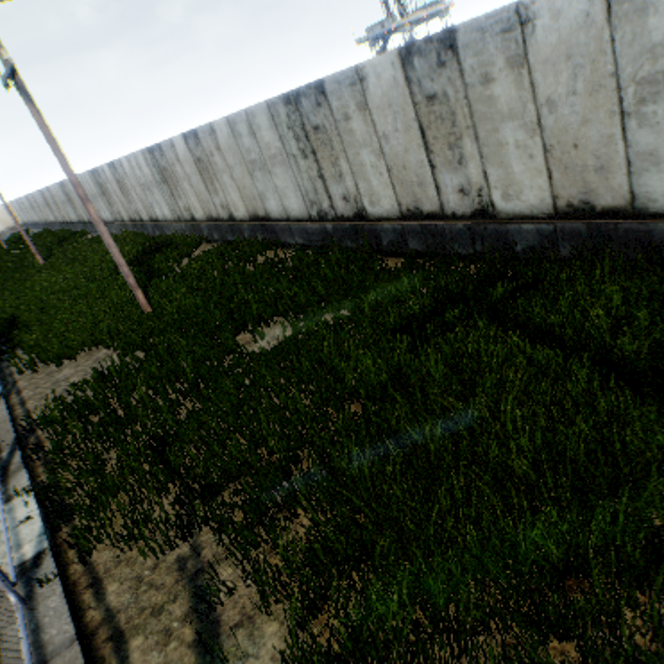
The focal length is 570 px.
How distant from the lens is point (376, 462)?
5688 millimetres

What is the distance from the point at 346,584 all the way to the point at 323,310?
22.0ft

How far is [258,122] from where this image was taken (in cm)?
1455

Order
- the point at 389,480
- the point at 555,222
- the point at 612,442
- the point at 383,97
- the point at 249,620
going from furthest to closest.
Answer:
the point at 383,97
the point at 555,222
the point at 389,480
the point at 249,620
the point at 612,442

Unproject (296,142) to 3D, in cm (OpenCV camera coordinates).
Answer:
(-81, -433, 1360)

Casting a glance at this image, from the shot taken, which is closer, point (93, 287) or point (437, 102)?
point (437, 102)

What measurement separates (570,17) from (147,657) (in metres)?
8.43

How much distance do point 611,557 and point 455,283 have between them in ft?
19.1

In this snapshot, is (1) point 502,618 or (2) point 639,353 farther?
(2) point 639,353

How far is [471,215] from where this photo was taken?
10.2 m

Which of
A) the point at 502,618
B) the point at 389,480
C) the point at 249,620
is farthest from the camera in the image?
the point at 389,480

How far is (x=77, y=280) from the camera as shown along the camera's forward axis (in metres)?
22.6

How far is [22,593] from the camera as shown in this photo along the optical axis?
6255mm

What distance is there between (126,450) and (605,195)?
7691mm

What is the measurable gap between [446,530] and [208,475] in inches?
136

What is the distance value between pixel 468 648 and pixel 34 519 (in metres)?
6.32

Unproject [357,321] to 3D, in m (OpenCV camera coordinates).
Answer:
(0.41, -0.15, 9.36)

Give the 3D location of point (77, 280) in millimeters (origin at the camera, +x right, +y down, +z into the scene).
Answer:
(-9760, -1923, 22585)

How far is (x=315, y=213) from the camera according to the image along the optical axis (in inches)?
572

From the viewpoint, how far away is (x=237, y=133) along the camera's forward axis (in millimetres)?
15757

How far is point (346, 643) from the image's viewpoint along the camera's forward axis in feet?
13.1

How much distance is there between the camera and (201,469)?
692cm

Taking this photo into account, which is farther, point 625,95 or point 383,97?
point 383,97
